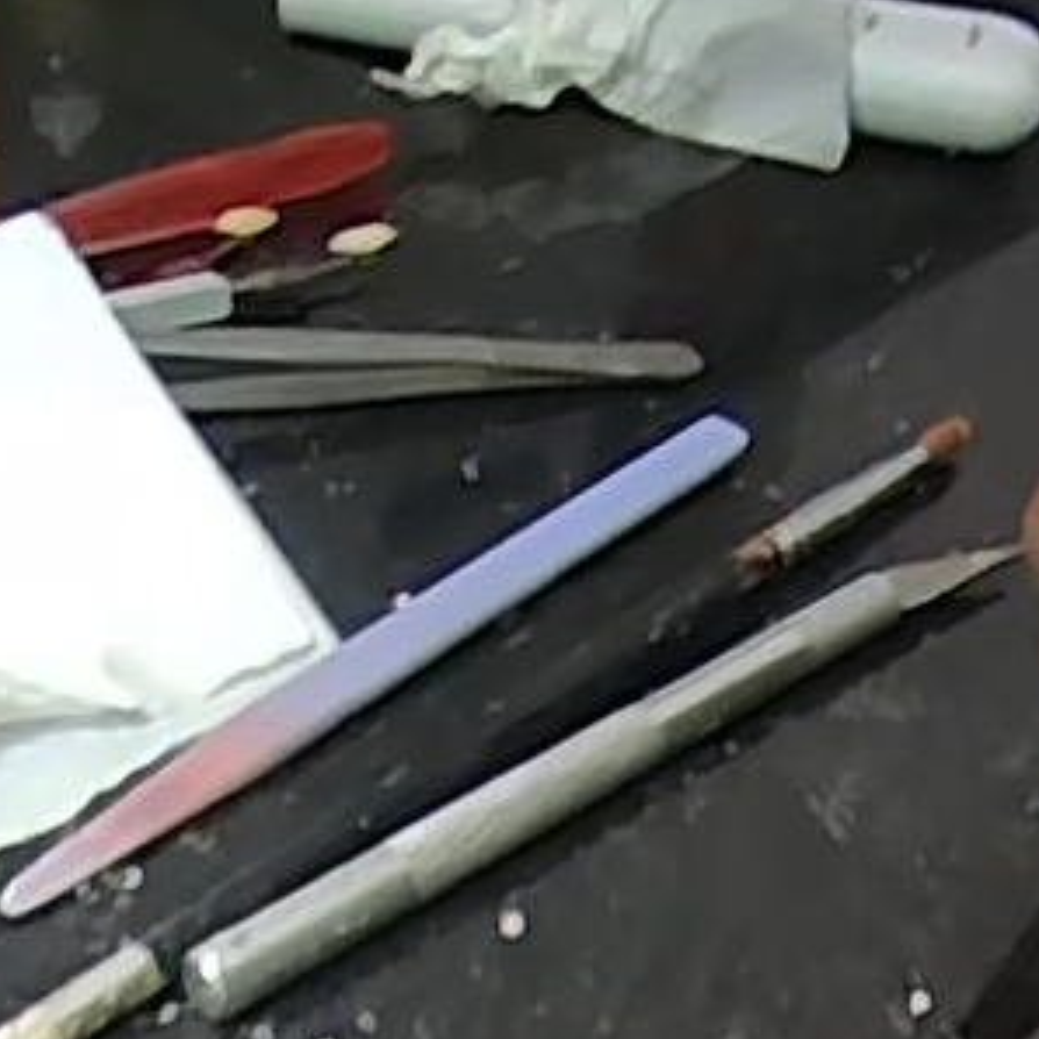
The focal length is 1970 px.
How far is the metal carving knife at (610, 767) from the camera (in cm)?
24.6
